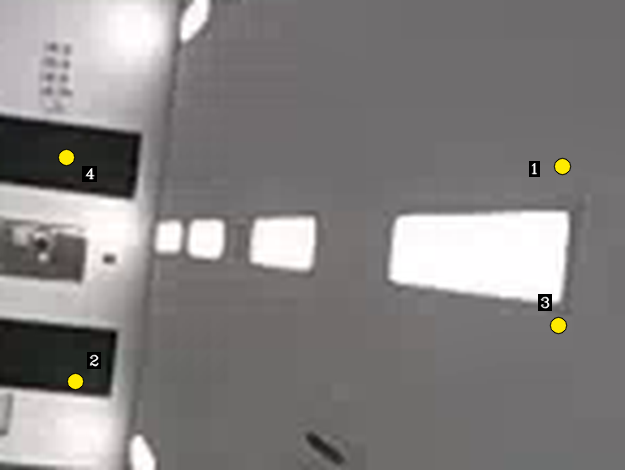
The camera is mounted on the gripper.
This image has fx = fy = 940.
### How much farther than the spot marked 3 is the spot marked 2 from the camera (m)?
6.08 metres

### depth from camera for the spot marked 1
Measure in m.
2.88 metres

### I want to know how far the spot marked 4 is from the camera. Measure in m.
8.72 metres

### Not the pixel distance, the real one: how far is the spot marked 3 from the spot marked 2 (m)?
6.88 metres

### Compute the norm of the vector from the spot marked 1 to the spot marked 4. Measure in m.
6.63 metres

